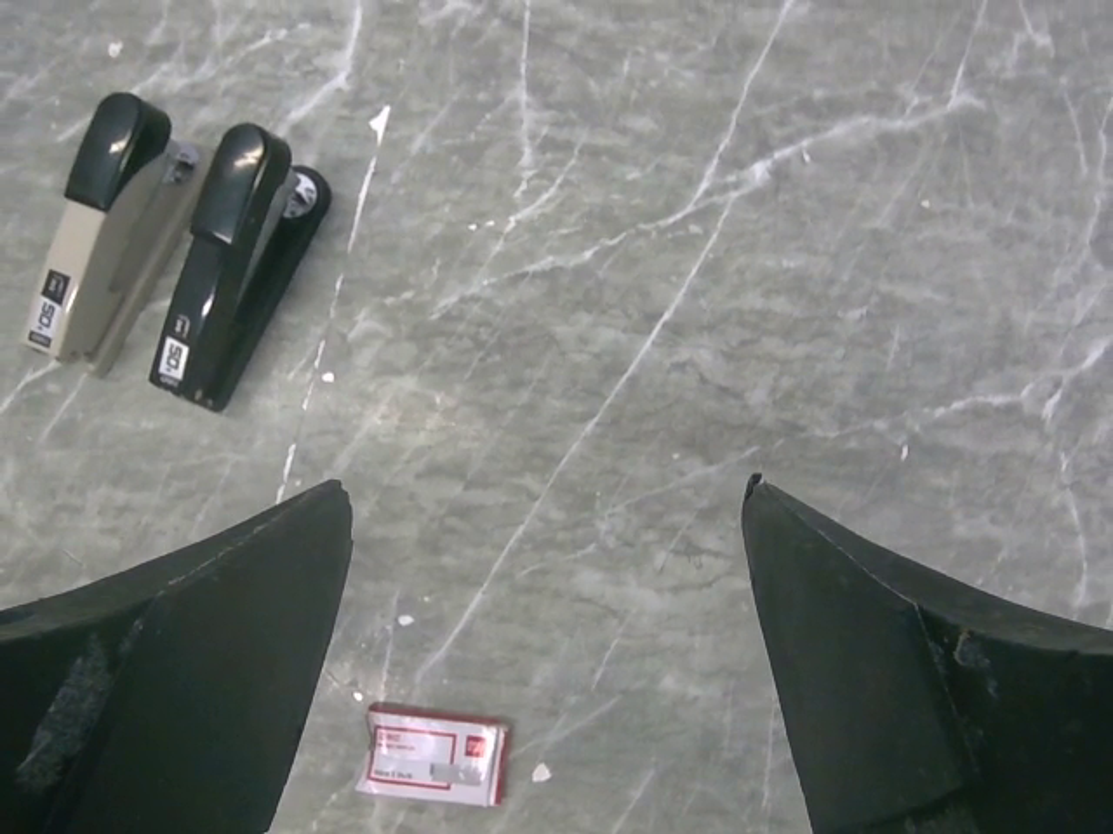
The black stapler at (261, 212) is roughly 56 mm across.
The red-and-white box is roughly 42 mm across.
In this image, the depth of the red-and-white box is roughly 344 mm.
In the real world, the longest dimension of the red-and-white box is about 69 mm.
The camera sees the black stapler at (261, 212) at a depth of 355 mm.
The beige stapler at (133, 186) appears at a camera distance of 362 mm.
